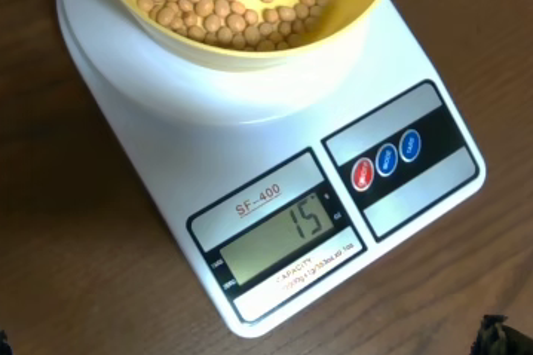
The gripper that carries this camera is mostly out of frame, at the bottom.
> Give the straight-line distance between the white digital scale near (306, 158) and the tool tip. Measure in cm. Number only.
13.9
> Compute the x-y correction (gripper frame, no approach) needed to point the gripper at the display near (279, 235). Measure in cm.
right 1.7 and down 4.6
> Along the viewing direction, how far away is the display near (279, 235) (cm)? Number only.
21.8
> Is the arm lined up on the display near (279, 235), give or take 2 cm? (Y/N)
N
